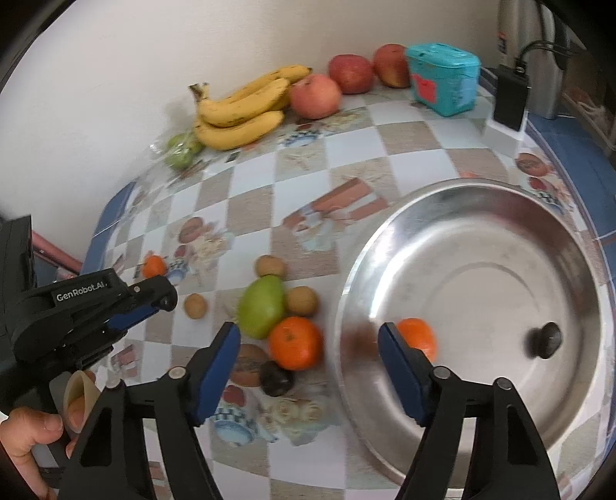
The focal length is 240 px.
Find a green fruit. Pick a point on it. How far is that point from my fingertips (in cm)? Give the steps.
Where the fingertips would meet: at (308, 329), depth: about 12.9 cm
Green fruit: at (261, 302), depth: about 17.6 cm
Forward = object depth - fingertip depth = 17.6 - 12.9 = 4.7 cm
Right of the fingertips: about -3.5 cm
Down from the fingertips: about -0.7 cm
Total distance = sqrt(forward^2 + right^2 + down^2) = sqrt(4.7^2 + (-3.5)^2 + (-0.7)^2) = 5.9 cm
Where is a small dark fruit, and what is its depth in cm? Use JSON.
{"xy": [277, 380], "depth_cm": 16.0}
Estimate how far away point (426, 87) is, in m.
0.21
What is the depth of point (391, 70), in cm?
24.5
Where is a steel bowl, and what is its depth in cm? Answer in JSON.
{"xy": [473, 257], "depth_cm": 15.7}
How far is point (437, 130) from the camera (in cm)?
21.6
